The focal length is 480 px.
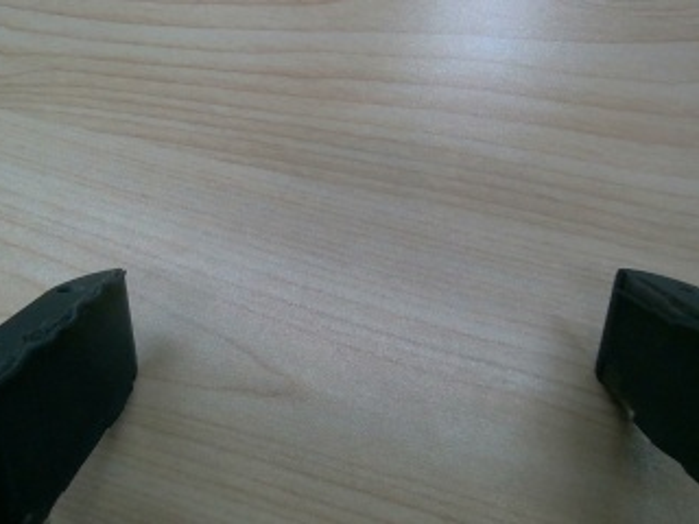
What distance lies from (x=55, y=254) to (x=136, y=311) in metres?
0.026

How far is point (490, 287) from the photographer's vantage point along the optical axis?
0.108 m

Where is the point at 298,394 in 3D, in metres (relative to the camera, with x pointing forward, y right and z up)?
(0.096, -0.011, -0.027)

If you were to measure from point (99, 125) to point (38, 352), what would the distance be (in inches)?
3.35

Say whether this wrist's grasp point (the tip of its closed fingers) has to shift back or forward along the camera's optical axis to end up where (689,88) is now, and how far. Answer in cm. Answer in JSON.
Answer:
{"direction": "forward", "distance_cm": 2.3}

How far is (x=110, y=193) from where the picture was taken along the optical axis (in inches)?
4.54

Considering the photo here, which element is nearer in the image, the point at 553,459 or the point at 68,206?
the point at 553,459

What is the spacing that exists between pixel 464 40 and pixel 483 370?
0.319 feet

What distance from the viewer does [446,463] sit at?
0.300ft

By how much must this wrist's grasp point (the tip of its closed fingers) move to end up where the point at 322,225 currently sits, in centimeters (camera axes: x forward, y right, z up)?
(0.0, -1.0, 1.5)

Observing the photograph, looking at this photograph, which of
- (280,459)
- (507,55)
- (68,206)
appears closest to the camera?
(280,459)

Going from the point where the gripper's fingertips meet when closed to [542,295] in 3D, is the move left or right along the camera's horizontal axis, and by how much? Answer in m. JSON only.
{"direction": "right", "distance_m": 0.039}

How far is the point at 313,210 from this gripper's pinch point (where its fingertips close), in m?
0.023

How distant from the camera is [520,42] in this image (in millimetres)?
141

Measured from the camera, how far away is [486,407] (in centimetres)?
9.6

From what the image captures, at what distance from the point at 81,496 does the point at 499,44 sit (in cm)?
15.3

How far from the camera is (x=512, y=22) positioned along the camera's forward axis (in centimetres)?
14.5

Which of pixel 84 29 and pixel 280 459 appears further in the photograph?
pixel 84 29

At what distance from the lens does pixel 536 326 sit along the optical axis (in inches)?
4.10

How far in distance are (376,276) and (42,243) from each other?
79mm

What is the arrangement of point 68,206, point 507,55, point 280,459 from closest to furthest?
1. point 280,459
2. point 68,206
3. point 507,55

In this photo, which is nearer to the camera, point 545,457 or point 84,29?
point 545,457

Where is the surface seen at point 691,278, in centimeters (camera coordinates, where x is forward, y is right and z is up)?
(11.1, 7.7, -0.4)

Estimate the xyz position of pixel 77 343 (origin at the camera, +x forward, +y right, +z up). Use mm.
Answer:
(68, -40, -12)

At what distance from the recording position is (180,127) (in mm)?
124

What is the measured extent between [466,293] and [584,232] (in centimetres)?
3.4

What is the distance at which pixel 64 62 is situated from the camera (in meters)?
0.133
